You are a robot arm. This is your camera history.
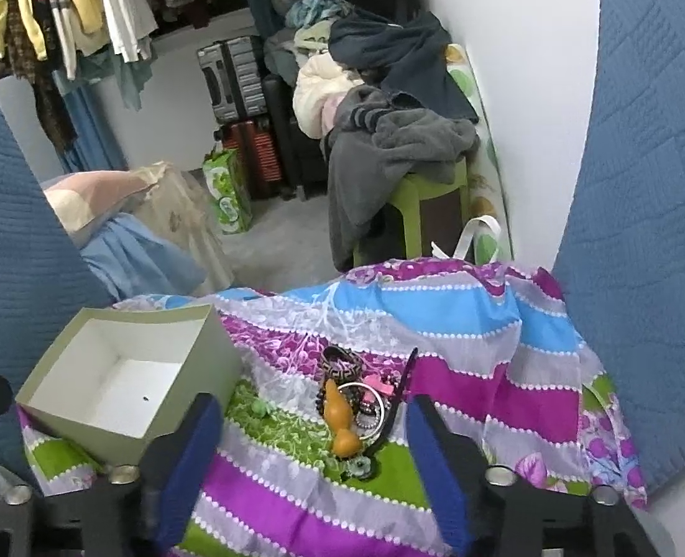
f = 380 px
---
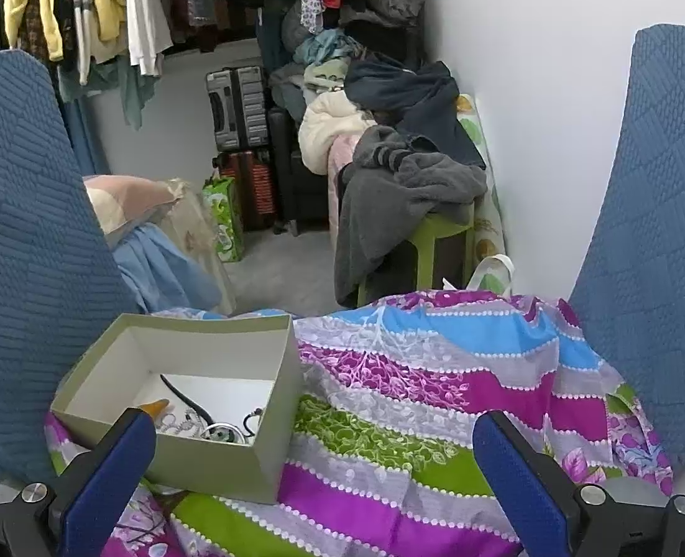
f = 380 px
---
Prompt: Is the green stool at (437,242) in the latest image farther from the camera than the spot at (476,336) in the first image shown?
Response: Yes.

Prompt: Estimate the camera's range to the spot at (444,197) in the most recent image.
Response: Around 81.7 centimeters.

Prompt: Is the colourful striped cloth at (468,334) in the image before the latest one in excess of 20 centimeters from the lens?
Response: Yes.

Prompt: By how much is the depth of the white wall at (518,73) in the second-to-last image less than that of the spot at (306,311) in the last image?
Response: 69.1 centimeters.

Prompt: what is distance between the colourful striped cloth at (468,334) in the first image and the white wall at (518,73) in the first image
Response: Around 55.8 centimeters.

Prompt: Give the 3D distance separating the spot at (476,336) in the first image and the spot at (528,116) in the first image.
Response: Around 49.3 centimeters.

